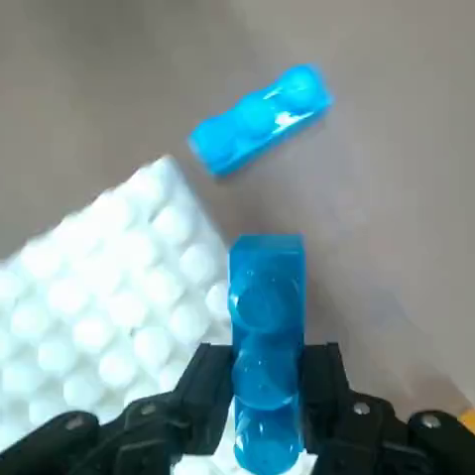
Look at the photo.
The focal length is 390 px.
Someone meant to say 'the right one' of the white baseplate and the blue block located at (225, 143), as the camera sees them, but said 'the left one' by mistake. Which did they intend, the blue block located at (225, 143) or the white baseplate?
The blue block

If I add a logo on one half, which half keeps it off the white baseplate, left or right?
Right

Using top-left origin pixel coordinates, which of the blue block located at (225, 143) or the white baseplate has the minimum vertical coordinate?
The blue block

